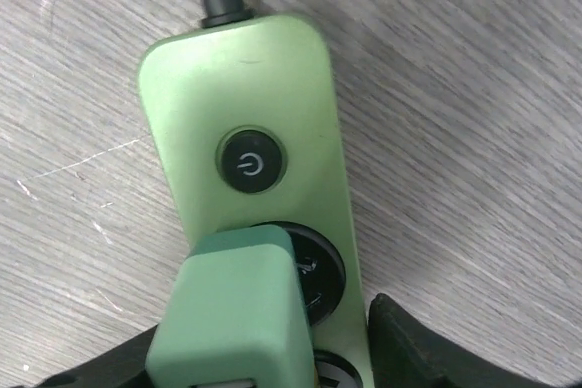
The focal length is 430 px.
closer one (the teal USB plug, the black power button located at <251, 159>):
the teal USB plug
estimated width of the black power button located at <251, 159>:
1.5cm
